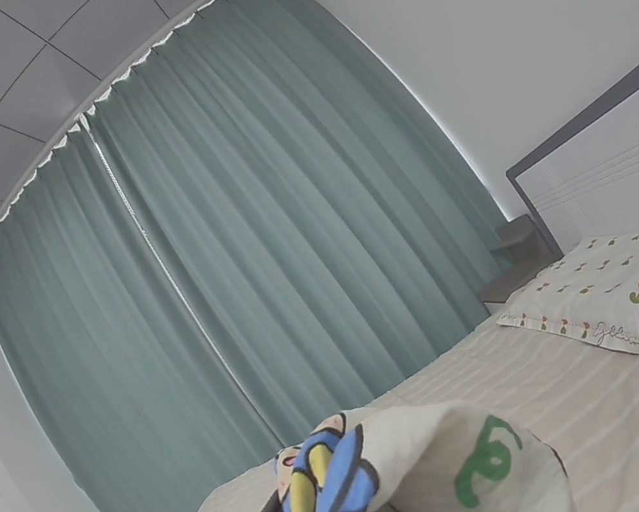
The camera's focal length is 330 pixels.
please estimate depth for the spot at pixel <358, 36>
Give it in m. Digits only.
1.74
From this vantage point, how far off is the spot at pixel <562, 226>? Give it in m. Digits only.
1.13
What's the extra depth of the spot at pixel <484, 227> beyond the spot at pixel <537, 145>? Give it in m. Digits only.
0.58
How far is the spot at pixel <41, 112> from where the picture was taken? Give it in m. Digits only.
1.75
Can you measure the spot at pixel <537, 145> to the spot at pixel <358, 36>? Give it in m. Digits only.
1.20
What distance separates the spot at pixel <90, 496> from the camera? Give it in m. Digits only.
1.74
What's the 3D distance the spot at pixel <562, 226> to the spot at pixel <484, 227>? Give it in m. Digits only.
0.52
